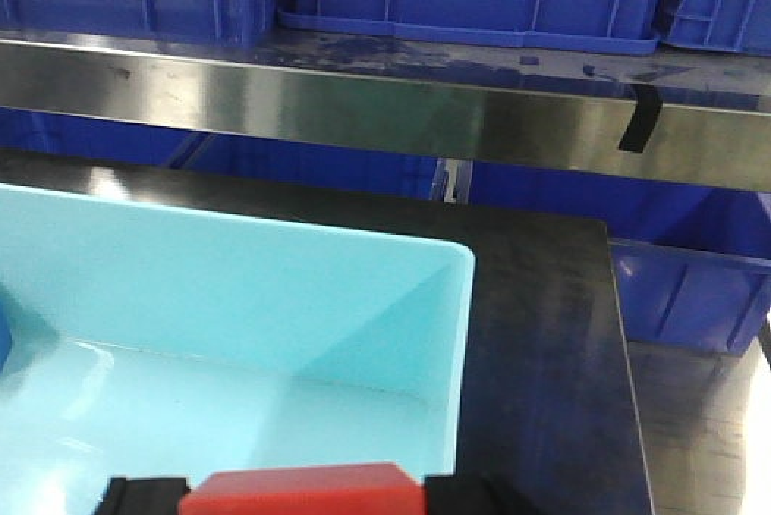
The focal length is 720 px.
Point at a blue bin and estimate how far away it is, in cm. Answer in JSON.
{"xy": [587, 25], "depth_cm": 66.4}
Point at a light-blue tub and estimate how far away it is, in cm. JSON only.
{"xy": [192, 344], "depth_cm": 43.7}
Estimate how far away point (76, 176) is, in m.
0.65
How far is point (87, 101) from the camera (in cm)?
63.0
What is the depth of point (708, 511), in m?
0.87
